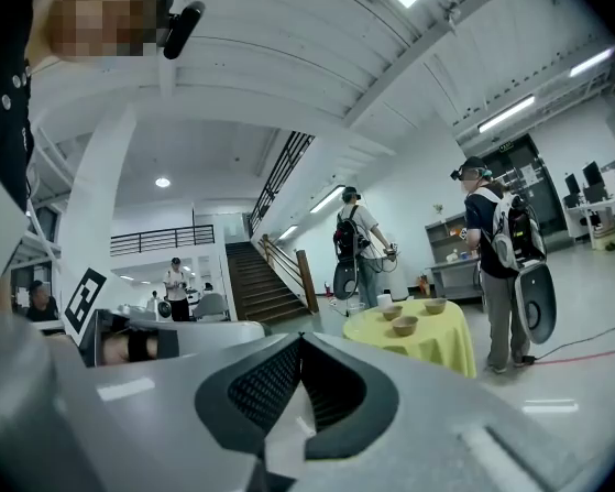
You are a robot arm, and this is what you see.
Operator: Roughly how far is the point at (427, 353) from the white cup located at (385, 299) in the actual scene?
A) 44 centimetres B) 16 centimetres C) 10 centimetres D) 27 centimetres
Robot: A) 44 centimetres
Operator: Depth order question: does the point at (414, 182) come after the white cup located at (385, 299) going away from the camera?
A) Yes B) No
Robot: A) Yes
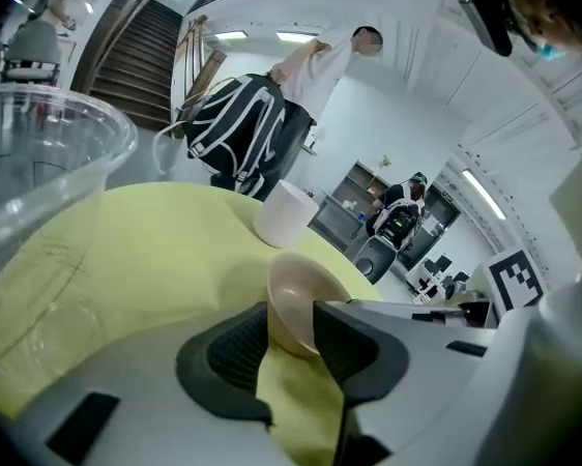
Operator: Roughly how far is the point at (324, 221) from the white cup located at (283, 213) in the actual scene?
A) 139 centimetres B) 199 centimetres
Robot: B) 199 centimetres
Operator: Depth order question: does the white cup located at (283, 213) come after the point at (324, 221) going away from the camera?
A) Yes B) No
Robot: B) No
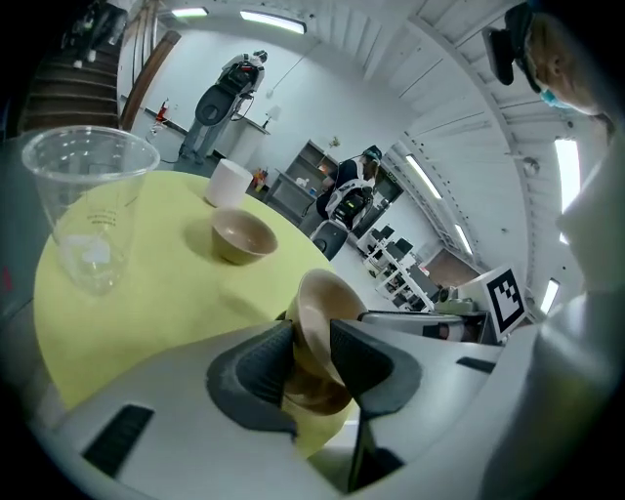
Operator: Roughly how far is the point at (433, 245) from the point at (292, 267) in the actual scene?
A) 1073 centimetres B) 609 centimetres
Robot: B) 609 centimetres
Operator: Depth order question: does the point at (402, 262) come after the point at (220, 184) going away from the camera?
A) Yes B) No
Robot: A) Yes
